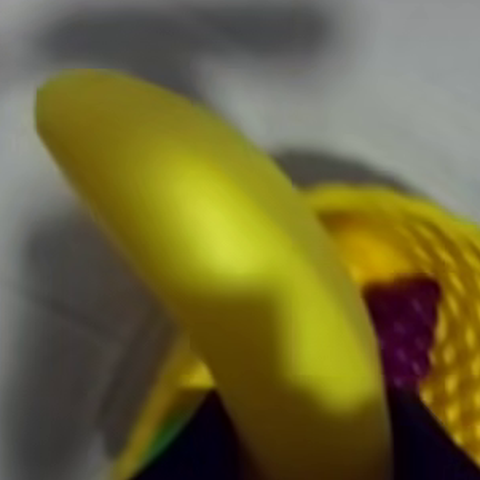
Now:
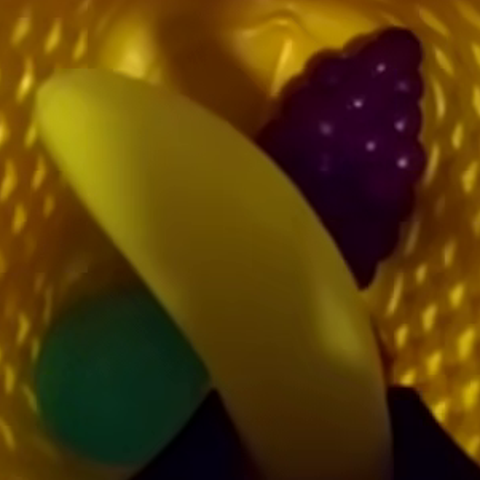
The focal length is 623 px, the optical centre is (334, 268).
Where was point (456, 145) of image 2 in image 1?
[446, 361]
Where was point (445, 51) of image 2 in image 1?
[454, 300]
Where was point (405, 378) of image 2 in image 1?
out of view
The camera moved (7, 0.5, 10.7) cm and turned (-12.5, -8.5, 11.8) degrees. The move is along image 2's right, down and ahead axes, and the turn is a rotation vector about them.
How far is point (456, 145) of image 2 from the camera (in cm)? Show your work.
Same point in image 1: (446, 361)
Lens distortion: small
Corrected for the turn = (446, 361) rotated by (12.5, 8.5, -11.8) degrees = (547, 190)
Parallax in x = 547 − 456 = 91 px
Pixels from centre = 547 − 334 = 213 px
Depth = (focal length × move right − pixels from centre × move ahead) / parallax = (623 × 7 − 213 × 10.7) / 91 = (4361 − 2279.1) / 91 = 2081.9 / 91 = 22.9 cm
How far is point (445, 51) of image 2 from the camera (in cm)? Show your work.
Same point in image 1: (454, 300)
Lens distortion: too large to triangulate
Depth ≈ 21.6 cm
